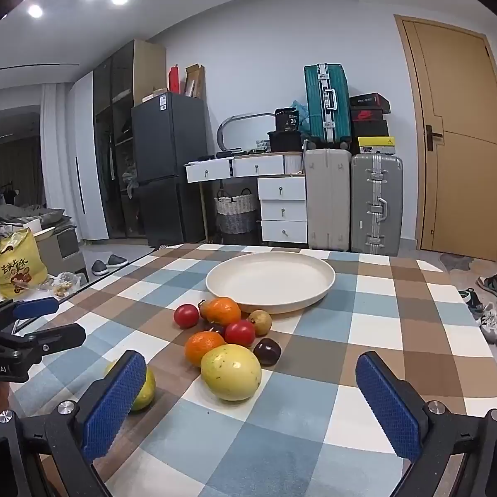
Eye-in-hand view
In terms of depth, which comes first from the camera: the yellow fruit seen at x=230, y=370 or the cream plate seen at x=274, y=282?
the yellow fruit

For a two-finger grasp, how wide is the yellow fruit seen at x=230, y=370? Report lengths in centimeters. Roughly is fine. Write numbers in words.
four centimetres

